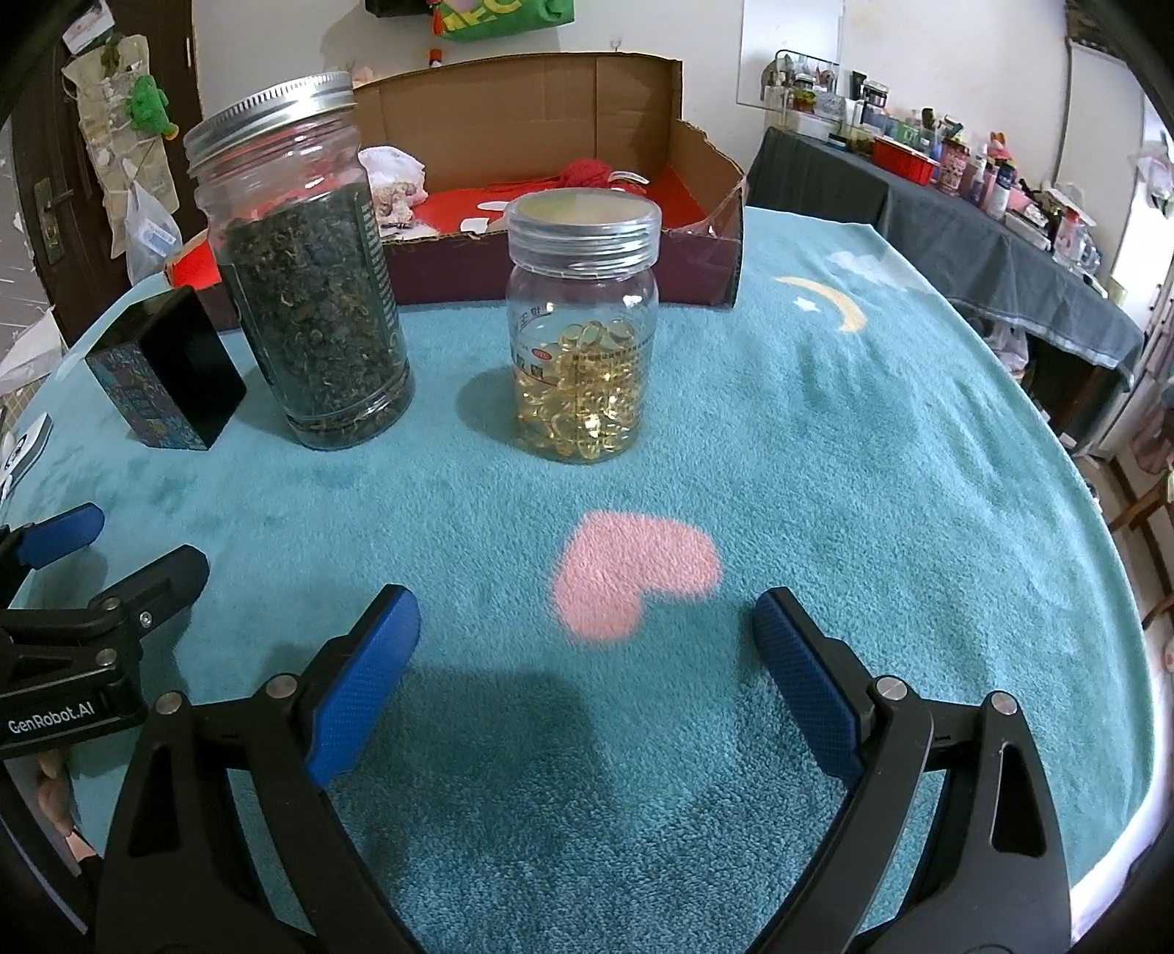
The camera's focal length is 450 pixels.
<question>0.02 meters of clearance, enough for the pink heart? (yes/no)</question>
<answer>no</answer>
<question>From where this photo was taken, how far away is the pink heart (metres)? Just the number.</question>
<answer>0.119</answer>
